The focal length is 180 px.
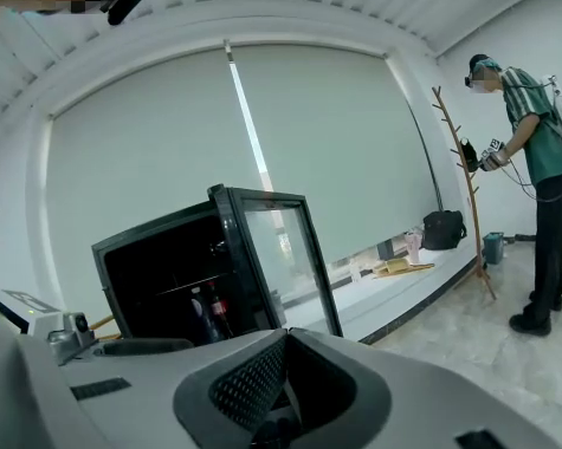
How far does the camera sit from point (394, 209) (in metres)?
1.346

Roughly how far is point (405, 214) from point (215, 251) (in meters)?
1.581

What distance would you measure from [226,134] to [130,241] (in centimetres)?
99.1

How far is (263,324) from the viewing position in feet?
1.042

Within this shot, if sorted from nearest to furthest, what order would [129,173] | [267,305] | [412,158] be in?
[267,305]
[129,173]
[412,158]

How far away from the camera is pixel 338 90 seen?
4.314ft

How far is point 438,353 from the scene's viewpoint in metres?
0.665

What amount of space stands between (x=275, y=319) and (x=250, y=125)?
120.1 centimetres

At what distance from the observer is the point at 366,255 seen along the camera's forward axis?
4.239 ft

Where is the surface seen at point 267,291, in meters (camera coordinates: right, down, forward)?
(-0.026, 0.128, 0.329)

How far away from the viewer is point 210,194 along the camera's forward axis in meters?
0.344

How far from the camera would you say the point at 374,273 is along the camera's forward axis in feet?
4.133

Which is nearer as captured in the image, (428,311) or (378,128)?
(428,311)

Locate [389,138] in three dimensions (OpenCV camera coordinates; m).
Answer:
(0.978, -0.800, 1.398)

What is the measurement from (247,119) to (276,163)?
37.4 cm

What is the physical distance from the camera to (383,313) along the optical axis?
1015 mm

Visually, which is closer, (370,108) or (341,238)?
(341,238)

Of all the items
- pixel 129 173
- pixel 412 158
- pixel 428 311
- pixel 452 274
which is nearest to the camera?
pixel 129 173

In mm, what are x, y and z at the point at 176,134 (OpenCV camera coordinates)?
(-688, -605, 1041)

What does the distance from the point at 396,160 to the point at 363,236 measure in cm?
81.5

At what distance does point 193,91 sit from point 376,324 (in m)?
2.079

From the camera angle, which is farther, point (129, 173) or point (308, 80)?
point (308, 80)

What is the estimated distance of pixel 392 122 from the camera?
142.6 cm
